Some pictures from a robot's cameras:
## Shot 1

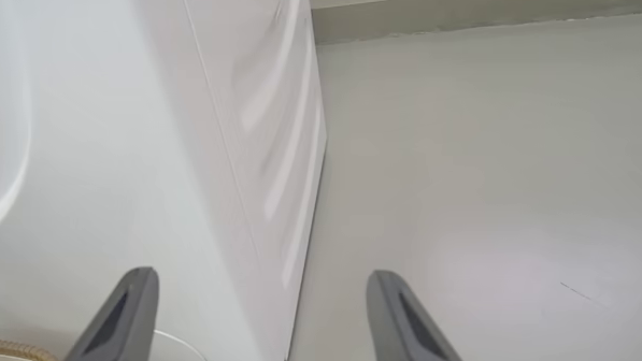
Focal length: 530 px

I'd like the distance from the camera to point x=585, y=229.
That's 62.0 cm.

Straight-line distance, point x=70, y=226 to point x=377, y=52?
Around 76.1 cm.

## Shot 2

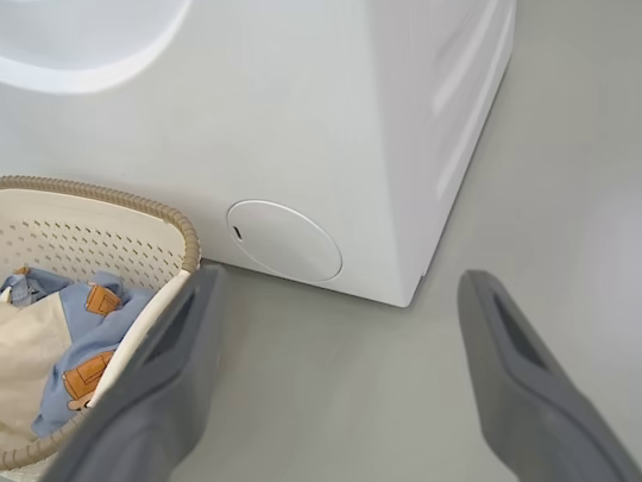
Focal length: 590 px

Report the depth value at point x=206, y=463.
Looks like 47.3 cm.

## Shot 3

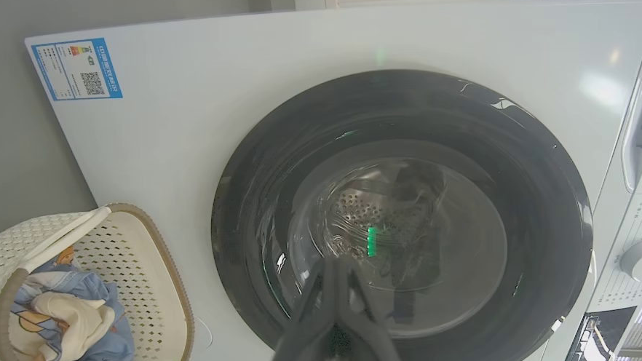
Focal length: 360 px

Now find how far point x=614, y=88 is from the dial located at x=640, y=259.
It comes to 22.2 cm.

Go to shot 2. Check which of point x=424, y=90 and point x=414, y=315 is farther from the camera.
Point x=414, y=315 is more distant.

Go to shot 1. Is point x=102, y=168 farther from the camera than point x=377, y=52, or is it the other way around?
My answer is point x=377, y=52.

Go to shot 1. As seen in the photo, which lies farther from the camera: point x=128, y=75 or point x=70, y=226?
Point x=70, y=226 is the more distant one.

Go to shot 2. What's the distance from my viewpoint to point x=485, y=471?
Looks like 43.3 cm.

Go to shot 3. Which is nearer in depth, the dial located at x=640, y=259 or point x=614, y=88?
Point x=614, y=88 sits closer.

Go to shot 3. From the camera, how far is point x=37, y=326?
39.0 cm, roughly.

